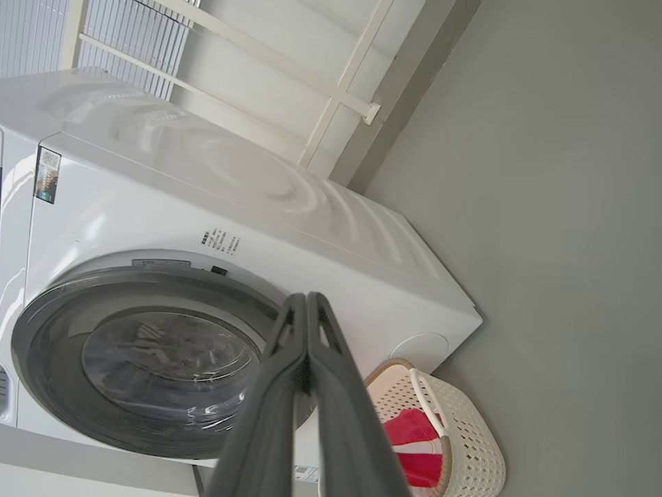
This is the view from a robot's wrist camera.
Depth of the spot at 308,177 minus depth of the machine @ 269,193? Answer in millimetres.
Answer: Something like 242 mm.
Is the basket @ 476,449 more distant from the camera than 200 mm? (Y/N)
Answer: Y
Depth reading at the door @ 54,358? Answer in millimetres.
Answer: Around 462 mm.
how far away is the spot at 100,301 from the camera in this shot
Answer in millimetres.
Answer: The camera is 427 mm from the spot at 100,301.
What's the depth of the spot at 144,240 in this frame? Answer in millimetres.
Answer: Its depth is about 430 mm.
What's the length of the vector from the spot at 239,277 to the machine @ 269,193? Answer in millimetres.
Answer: I'd say 182 mm.
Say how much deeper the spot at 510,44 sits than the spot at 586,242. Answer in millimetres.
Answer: The spot at 510,44 is 375 mm farther back.
